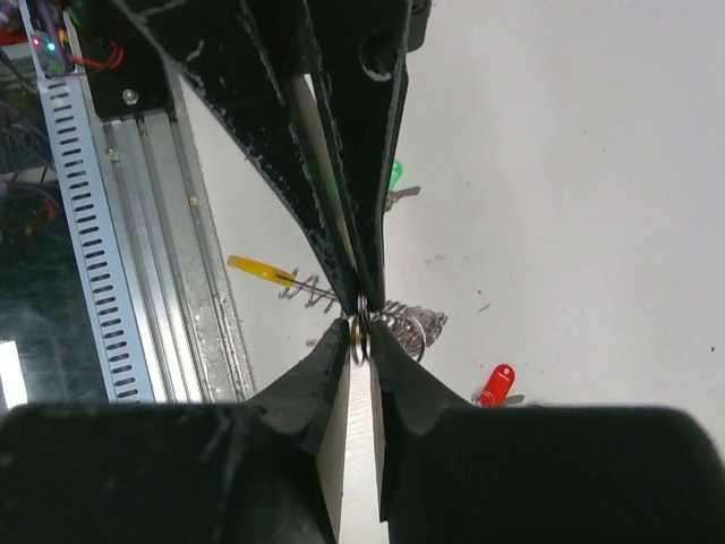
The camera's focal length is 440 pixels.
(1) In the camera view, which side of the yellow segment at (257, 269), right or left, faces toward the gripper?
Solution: right
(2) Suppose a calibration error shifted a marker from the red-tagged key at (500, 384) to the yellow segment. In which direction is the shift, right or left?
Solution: left
